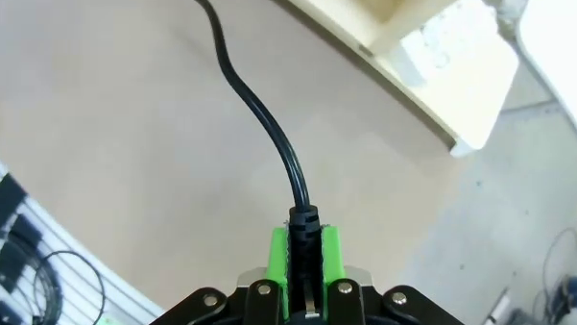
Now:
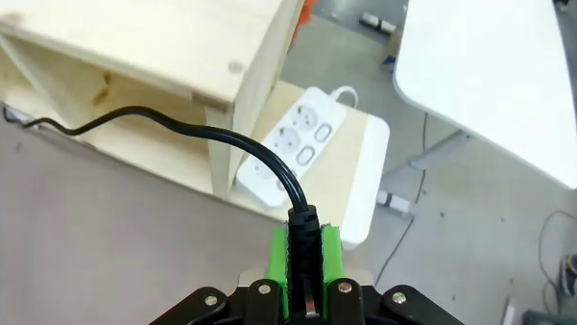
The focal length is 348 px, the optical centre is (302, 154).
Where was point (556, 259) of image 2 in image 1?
[557, 273]
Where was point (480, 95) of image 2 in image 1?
[576, 75]
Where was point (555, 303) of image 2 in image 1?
[542, 315]
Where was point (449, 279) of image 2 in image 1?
[464, 248]
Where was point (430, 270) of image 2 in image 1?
[450, 233]
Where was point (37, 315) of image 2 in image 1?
[102, 133]
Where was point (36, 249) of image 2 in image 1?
[128, 57]
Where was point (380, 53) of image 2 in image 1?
hidden
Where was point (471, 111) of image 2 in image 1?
[567, 84]
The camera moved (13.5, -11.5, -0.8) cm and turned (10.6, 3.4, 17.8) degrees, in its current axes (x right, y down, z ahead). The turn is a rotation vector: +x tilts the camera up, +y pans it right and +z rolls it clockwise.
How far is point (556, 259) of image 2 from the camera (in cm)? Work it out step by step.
Match in image 1: (557, 273)
Lens distortion: too large to triangulate
Estimated depth ≈ 166.8 cm
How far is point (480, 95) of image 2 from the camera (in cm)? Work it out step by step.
Match in image 1: (576, 75)
Lens distortion: too large to triangulate
Estimated depth ≈ 70.3 cm
